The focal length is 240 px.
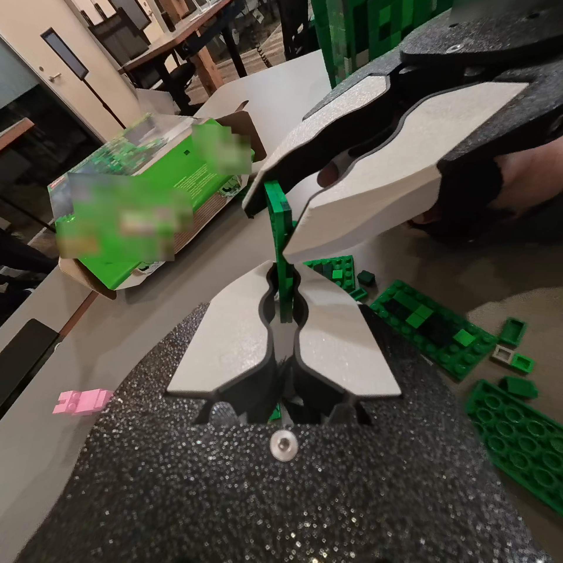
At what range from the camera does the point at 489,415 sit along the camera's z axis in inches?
4.53

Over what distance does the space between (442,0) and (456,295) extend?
222 millimetres

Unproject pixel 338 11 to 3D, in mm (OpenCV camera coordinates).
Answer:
(40, -187, 164)

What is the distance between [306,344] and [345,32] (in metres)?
0.22

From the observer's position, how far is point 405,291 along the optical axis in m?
0.16

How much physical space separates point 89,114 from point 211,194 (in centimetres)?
411.7

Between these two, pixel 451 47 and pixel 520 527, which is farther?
pixel 451 47

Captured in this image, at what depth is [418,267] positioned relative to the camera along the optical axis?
173 mm

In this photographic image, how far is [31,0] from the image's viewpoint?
8.126 ft

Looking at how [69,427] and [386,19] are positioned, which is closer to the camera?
[386,19]

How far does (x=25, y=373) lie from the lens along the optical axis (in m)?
0.28

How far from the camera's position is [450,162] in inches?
2.74

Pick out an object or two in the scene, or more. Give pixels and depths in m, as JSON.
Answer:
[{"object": "grey table", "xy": [152, 320], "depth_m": 0.246}, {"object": "overturned green plate", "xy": [517, 438], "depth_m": 0.107}, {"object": "smaller tiled plate", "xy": [335, 271], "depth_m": 0.190}]

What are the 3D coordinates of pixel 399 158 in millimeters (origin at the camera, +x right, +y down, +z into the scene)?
(39, -41, 78)

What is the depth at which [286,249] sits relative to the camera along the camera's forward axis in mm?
89

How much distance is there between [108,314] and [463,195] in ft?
1.11

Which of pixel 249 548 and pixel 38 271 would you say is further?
pixel 38 271

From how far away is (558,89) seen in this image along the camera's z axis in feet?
0.22
